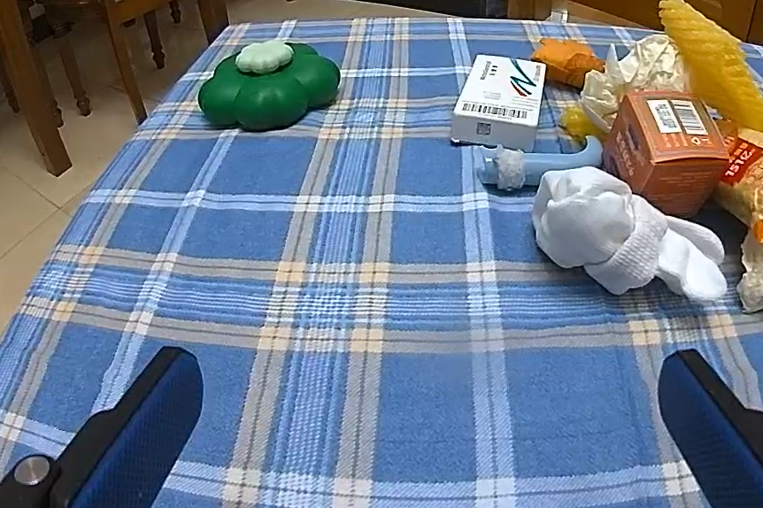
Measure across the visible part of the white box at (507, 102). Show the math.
Physical size: about 4.8 cm
Endpoints: (460, 96), (540, 107)
Apparent size = sqrt((540 - 460)^2 + (107 - 96)^2) = 81 px
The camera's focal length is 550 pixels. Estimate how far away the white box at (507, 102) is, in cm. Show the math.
Depth = focal length * physical size / apparent size = 550 * 4.8 / 81 = 32.6 cm
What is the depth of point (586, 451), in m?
0.171
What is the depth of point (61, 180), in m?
1.246
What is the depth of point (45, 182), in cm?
123.9
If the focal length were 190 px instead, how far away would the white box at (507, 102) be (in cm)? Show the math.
Depth = focal length * physical size / apparent size = 190 * 4.8 / 81 = 11.3 cm
